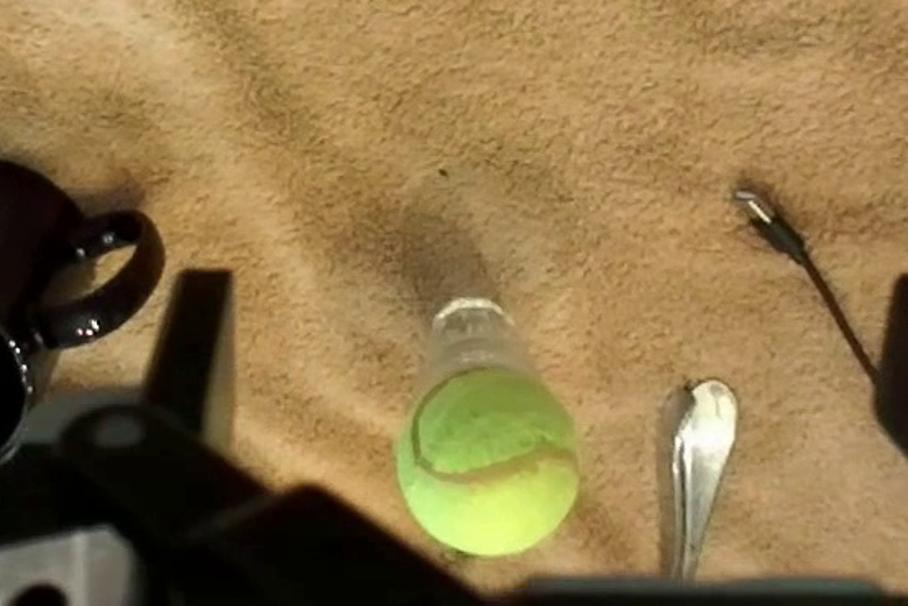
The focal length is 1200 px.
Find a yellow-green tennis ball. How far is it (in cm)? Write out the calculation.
Position in the image: (488, 445)
Edge pixels: (487, 370), (487, 555)
Span in pixels = 555 - 370 = 185 px
True span ~ 6.2 cm
Distance = focal length * true span / span in pixels = 1200 * 6.2 / 185 = 40.2 cm
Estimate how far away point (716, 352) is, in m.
0.492
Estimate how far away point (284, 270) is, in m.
0.489
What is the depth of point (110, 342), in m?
0.509
